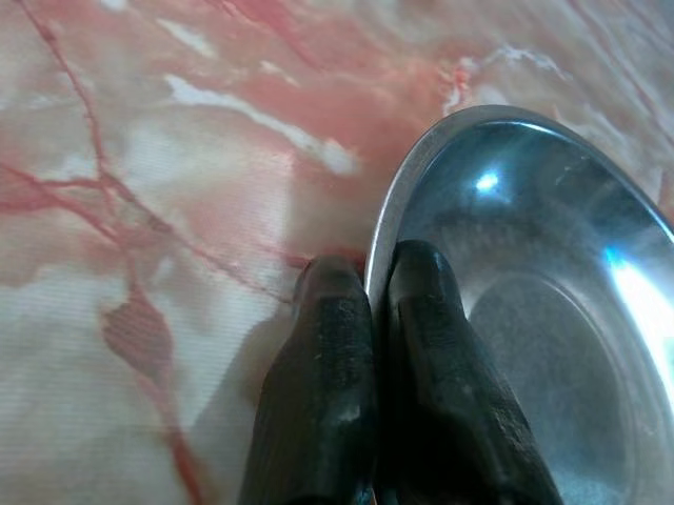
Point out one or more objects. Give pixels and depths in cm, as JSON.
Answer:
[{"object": "plate", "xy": [528, 316], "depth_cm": 16.3}]

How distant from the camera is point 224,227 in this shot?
0.131 m

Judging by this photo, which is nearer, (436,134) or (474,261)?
(436,134)

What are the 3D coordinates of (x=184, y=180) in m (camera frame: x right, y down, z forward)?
(-0.049, -0.022, 0.133)

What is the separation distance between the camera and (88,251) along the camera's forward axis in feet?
0.364

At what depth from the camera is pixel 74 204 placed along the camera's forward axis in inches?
4.55

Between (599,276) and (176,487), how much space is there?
0.588ft

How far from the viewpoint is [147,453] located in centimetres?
9.5

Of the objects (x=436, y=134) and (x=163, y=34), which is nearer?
(x=436, y=134)

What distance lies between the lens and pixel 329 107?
18.0cm

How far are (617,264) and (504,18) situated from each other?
219 mm

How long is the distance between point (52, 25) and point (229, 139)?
6.7cm

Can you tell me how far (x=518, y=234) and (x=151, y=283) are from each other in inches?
5.38

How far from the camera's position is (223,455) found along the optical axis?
102 mm

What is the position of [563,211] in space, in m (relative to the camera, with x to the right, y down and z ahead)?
(0.094, -0.017, 0.181)

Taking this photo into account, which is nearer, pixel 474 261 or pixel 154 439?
pixel 154 439

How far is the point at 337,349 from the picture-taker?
0.062 m

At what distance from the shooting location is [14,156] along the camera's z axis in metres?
0.115
